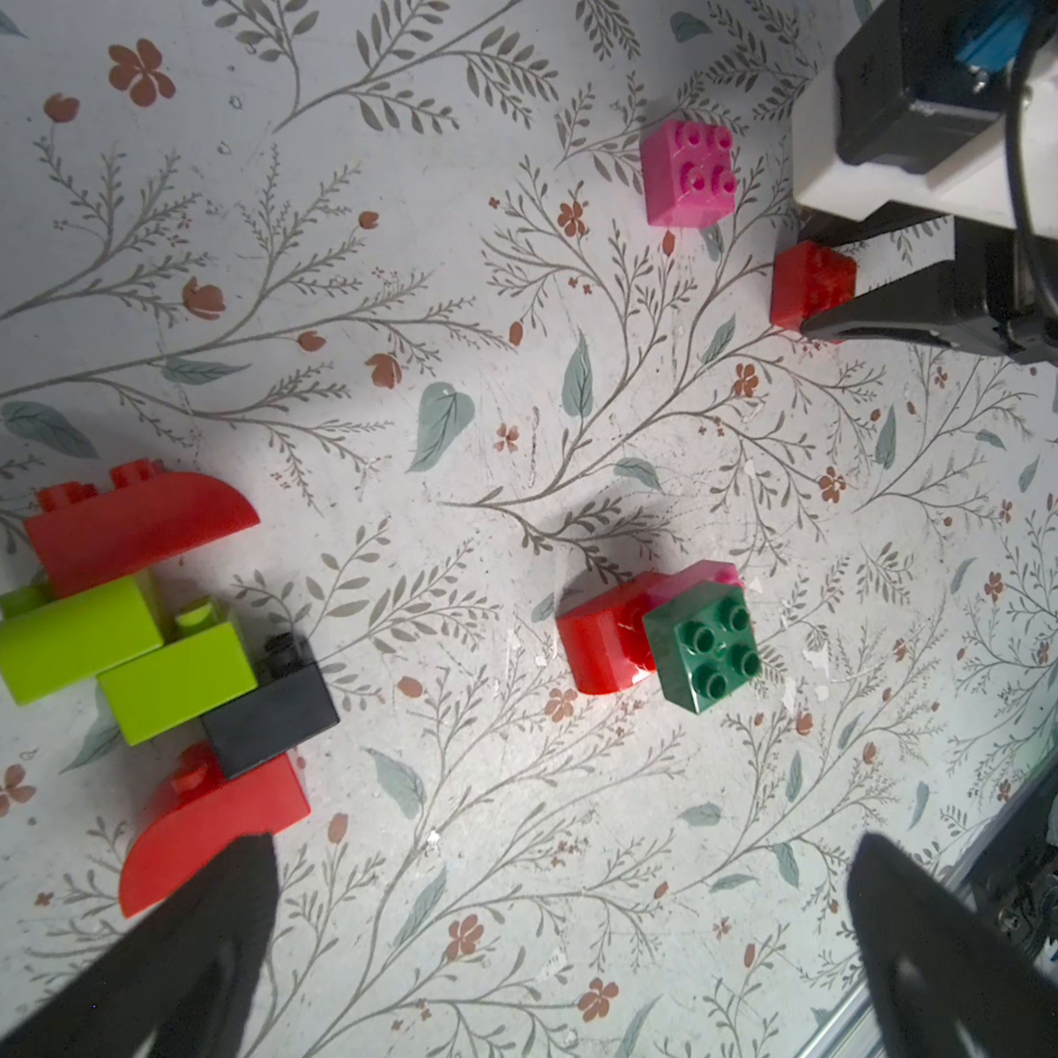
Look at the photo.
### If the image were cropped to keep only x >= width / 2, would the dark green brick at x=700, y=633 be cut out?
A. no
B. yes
A

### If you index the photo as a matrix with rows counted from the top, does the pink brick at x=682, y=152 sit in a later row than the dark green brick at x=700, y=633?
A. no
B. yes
A

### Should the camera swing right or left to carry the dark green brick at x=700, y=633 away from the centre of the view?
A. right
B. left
B

